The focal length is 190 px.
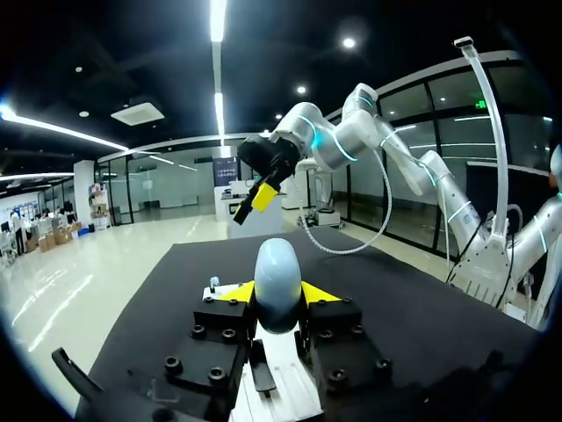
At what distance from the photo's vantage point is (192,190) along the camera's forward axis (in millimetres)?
4703

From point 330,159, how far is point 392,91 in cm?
294.1

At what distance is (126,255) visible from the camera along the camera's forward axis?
2.04 m

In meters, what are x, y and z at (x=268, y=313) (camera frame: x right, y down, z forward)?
(-0.008, 0.052, 0.087)

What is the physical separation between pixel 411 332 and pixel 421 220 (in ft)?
8.28

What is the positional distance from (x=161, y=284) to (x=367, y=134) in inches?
23.28

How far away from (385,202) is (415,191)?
234.5cm

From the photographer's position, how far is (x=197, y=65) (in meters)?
1.90

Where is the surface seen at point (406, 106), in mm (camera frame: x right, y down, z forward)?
(1897, -1661, 2037)

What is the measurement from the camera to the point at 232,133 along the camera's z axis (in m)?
4.92

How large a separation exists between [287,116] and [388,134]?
426 mm

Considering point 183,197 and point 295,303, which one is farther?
point 183,197

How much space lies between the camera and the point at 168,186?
4.47 meters

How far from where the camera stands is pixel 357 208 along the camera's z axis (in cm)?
337.7

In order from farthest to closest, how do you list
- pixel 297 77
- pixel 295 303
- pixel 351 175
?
pixel 351 175 > pixel 297 77 > pixel 295 303

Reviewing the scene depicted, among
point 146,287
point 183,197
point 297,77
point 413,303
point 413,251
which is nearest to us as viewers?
point 413,303

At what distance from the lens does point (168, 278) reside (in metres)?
0.39

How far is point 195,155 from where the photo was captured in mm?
4659

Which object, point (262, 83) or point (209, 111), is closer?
point (262, 83)

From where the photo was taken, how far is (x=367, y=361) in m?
0.04

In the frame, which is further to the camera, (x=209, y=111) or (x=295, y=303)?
(x=209, y=111)

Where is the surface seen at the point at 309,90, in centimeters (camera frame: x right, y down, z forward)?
(50.7, -242.4, 301.2)

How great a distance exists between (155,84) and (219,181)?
8.596 ft
